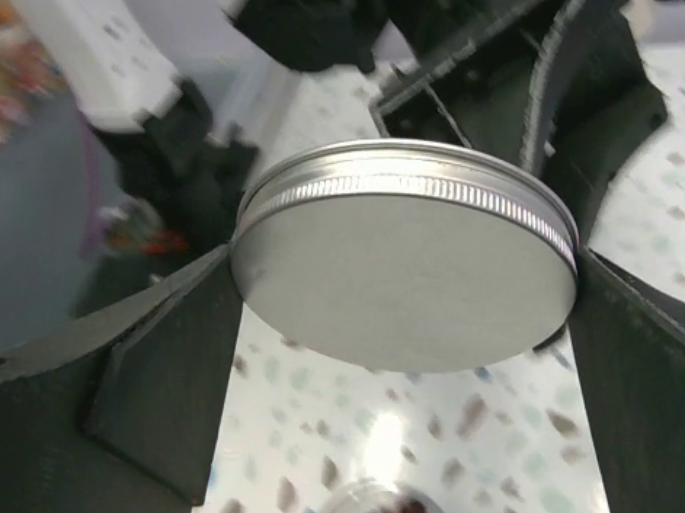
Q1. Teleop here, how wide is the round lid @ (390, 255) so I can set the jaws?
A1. 2.9 inches

